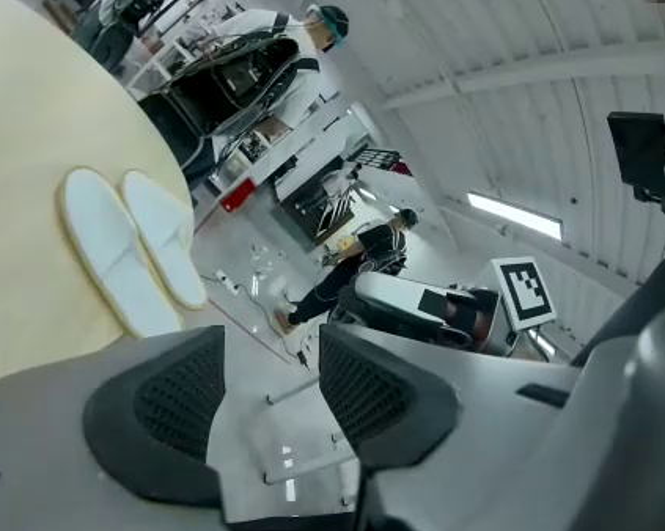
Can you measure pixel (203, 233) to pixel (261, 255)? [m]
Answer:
1.130 meters
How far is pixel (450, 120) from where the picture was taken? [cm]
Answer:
268.4 centimeters
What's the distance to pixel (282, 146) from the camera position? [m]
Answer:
3.153 meters
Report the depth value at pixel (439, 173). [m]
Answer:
4.017 meters
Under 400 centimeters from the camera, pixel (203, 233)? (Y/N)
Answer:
Y
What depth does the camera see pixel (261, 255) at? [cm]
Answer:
309.6 centimeters
